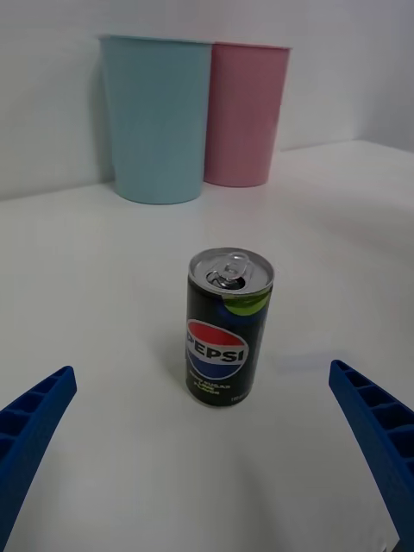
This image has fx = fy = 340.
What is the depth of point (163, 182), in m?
0.527
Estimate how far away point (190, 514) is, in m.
0.186
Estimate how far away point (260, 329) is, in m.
0.215
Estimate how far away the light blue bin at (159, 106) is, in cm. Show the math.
Physical size: about 21.9 cm
Edge pixels: (146, 203), (156, 40)
Size in the image = sqrt((156 - 146)^2 + (203 - 40)^2) = 163 px
Distance = focal length * physical size / size in the image = 340 * 21.9 / 163 = 45.7 cm
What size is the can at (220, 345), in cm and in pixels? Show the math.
Physical size: about 11.2 cm
Edge pixels: (211, 404), (235, 248)
Size in the image = sqrt((235 - 211)^2 + (404 - 248)^2) = 158 px
